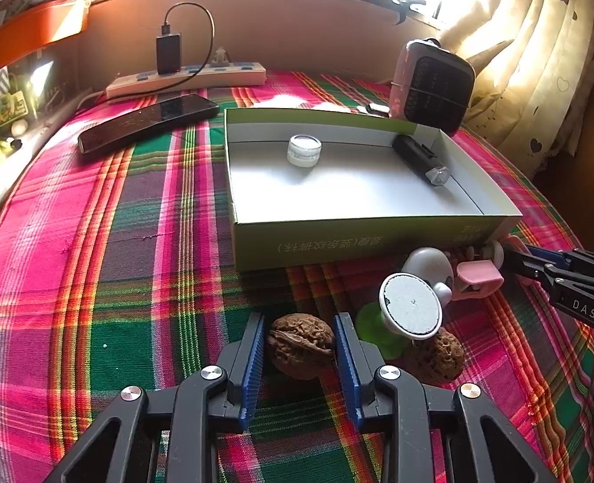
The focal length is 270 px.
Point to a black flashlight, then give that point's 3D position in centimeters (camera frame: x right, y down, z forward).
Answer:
(420, 159), at (12.2, -8.2, 24.2)

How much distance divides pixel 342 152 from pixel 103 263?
21.9 centimetres

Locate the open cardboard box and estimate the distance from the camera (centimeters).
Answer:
(343, 243), 14.4 centimeters

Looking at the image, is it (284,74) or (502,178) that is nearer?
(502,178)

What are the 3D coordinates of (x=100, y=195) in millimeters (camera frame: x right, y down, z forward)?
(-155, -38, 172)

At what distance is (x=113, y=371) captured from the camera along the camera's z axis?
0.10m

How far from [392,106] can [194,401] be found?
15.01 inches

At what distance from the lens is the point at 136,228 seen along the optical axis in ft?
0.51

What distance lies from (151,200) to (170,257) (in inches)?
2.29

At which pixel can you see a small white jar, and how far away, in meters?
(304,151), 0.209 meters

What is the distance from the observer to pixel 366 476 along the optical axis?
83 mm

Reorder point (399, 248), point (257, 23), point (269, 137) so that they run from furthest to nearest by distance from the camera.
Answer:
point (257, 23) → point (269, 137) → point (399, 248)

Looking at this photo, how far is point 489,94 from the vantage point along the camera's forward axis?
1.631 feet

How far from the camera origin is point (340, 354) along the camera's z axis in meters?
0.09

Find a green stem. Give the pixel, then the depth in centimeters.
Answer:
[380, 334], 11.9 centimeters

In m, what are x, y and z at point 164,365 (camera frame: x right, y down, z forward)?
(-0.062, 0.057, 0.106)

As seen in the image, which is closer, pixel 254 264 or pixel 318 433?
pixel 318 433

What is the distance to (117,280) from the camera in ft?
0.42

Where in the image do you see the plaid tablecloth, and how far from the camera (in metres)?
(123,261), 0.138 metres

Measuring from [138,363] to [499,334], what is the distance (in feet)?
0.71

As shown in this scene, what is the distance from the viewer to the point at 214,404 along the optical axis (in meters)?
0.07

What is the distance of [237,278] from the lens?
0.14 m

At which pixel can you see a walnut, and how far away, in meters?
(301, 346), 0.100 meters
